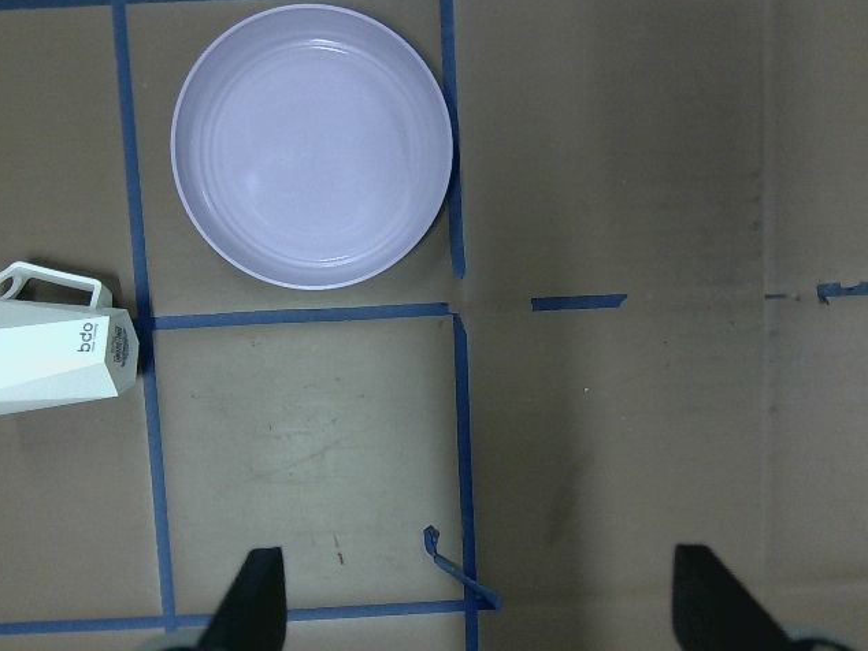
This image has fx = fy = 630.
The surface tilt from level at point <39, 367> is 8 degrees.
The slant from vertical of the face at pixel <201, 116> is 61 degrees.
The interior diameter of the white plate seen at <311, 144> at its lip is 19 centimetres.
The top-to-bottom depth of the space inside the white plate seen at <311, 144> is 2 centimetres.
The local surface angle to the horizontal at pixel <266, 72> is 13 degrees.
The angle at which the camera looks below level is 84 degrees.
